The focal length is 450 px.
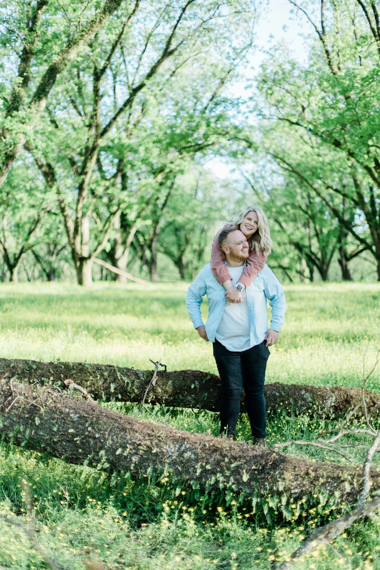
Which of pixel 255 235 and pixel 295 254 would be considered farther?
pixel 295 254

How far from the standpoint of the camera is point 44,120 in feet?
51.7

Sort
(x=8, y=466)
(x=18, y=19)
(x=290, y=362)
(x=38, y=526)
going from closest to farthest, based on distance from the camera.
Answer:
(x=38, y=526) < (x=8, y=466) < (x=290, y=362) < (x=18, y=19)

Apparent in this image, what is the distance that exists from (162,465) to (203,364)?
346 cm

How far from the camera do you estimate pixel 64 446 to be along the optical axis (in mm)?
3781

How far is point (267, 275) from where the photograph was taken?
4422mm

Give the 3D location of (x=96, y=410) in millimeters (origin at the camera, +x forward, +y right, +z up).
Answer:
(3912, -816, -1091)

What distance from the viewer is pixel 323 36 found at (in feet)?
49.7

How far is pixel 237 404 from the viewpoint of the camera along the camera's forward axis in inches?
171

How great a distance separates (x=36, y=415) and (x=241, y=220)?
2572 mm

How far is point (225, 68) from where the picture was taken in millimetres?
19625

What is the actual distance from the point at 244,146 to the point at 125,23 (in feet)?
23.5

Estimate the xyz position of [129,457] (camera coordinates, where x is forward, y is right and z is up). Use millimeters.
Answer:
(3658, -491, -1407)

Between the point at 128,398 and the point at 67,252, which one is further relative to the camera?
the point at 67,252

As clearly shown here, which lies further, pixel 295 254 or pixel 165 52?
pixel 295 254

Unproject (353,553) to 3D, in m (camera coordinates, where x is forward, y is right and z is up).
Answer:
(3.12, 1.14, -1.87)

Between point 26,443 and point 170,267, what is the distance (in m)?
57.7

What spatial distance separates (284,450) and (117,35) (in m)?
14.9

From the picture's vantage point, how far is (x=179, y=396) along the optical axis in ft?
16.2

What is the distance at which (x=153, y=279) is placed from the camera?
114 feet

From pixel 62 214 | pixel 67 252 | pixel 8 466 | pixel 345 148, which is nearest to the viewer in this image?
pixel 8 466

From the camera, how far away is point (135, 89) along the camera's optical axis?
1628cm

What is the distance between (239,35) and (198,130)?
3.93 meters
